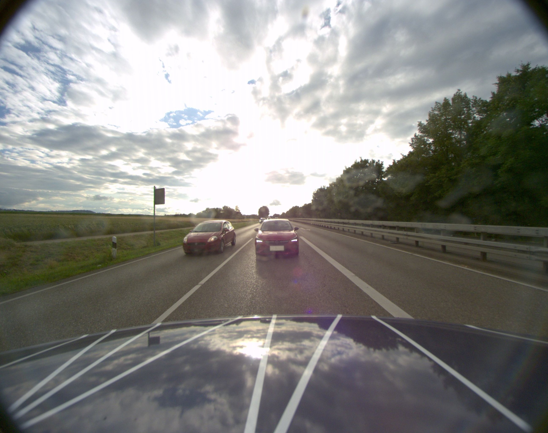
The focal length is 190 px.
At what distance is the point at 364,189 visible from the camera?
128 feet

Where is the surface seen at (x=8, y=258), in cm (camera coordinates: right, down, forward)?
(-1019, 154, 736)

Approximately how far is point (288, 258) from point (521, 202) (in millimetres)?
18758

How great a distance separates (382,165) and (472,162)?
79.6 ft

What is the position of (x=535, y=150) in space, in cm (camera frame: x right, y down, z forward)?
(1574, -413, 1164)

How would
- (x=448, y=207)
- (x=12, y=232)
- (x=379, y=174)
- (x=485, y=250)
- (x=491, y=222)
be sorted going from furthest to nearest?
(x=379, y=174)
(x=448, y=207)
(x=491, y=222)
(x=12, y=232)
(x=485, y=250)

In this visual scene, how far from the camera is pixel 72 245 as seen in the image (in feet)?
33.0

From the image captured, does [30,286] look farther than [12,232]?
No

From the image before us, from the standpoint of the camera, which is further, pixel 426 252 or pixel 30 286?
pixel 426 252

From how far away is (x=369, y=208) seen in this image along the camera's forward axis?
36.0 meters

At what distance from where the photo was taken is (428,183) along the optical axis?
775 inches

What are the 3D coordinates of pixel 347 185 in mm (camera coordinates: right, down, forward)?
(14997, -6711, 39657)

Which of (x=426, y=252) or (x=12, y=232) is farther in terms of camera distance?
(x=12, y=232)

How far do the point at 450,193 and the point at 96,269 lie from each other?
24.4 meters

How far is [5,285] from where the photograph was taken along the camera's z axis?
545cm

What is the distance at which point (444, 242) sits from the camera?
255 inches

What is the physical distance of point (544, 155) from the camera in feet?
38.4

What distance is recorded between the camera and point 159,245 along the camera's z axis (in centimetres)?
1240

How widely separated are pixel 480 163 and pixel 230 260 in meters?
19.7

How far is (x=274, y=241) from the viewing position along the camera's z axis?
7.00 m

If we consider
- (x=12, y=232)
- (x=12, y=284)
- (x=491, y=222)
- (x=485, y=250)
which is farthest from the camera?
(x=491, y=222)

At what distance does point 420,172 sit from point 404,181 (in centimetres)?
163

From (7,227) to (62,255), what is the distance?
871cm
